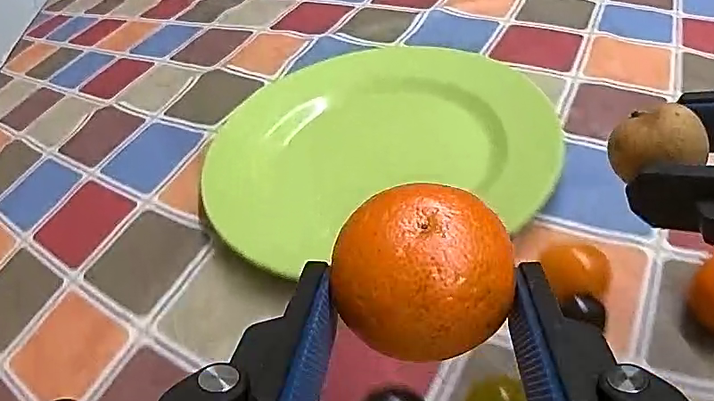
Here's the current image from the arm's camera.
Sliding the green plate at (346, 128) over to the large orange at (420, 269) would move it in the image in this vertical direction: down.
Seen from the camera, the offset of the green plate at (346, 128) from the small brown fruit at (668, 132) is 11.5 cm left, 0.4 cm up and 23.0 cm forward.
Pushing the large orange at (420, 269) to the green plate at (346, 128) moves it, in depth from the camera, farther
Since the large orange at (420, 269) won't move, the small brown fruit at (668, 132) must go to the left in the image to meet it.
